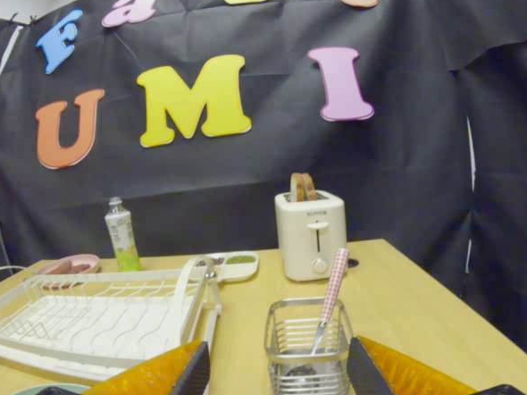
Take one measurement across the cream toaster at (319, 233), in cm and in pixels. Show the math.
Actual size ≈ 12.4 cm
Edges: (278, 237), (345, 231)
Apparent size = √((345 - 278)² + (237 - 231)²) = 67 px
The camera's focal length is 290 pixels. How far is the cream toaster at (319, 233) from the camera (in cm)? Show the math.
Depth = focal length · actual size / apparent size = 290 · 12.4 / 67 = 53.7 cm
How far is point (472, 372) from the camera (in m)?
0.221
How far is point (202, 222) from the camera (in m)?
0.812
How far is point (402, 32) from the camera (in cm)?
67.6
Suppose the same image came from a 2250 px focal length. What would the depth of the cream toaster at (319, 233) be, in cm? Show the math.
Depth = focal length · actual size / apparent size = 2250 · 12.4 / 67 = 416.4 cm
